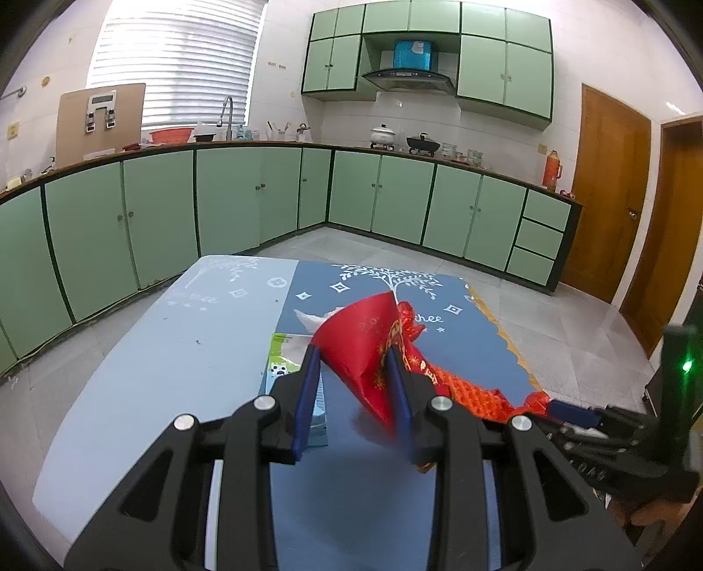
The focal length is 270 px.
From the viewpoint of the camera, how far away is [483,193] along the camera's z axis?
5.734 feet

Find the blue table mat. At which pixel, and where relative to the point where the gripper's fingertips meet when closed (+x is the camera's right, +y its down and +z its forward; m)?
(220, 343), offset (-0.159, 0.031, 0.159)

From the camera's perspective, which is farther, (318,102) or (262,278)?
(318,102)

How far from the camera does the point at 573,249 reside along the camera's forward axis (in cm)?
191.4

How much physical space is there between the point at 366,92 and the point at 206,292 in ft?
8.519

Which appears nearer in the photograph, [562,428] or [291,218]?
[562,428]

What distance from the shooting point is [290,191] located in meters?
1.928

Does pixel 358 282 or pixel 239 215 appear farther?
pixel 239 215

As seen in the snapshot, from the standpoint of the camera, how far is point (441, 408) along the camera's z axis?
7.1cm

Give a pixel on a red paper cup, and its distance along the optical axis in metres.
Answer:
(358, 347), 0.104 metres

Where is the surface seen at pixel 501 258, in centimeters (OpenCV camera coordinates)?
(114.0, -22.5, 186.3)

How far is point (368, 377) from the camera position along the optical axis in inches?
3.99

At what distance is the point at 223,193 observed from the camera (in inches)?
55.19

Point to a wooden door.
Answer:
(611, 189)

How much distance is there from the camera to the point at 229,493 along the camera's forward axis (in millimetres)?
41

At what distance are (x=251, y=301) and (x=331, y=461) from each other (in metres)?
0.263

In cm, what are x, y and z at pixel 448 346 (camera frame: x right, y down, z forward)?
(12.5, 7.7, 33.5)

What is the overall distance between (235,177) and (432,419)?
170.8 cm

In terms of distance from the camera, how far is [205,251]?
143.7cm

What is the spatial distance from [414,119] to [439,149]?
0.485m
